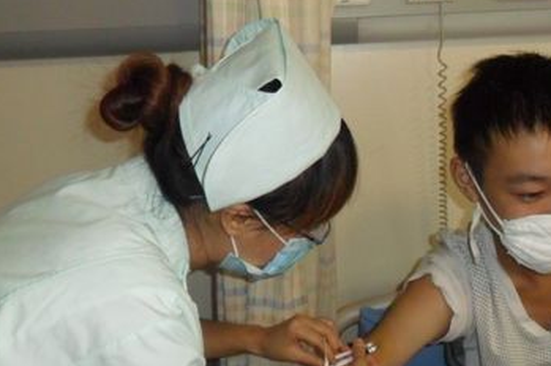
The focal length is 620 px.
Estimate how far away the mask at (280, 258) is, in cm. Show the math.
Edges: (218, 267), (317, 241)
Physical span ≈ 12.2 cm
Span in pixels = √((317 − 218)² + (267 − 241)²) = 102 px
Distance = focal length × physical span ÷ span in pixels = 620 × 12.2 ÷ 102 = 74.2 cm
